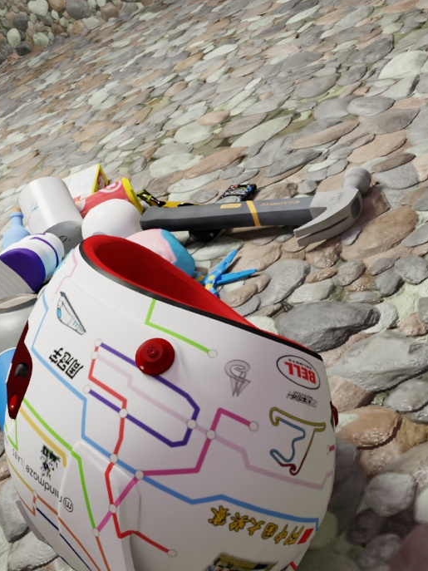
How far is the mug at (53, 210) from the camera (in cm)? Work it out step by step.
Endpoints: (32, 181), (68, 252)
Real span ≈ 12.7 cm
Apparent span = √((68 − 32)² + (252 − 181)²) = 80 px
Focal length ≈ 760 px
Distance = focal length × real span ÷ apparent span = 760 × 12.7 ÷ 80 = 120.7 cm
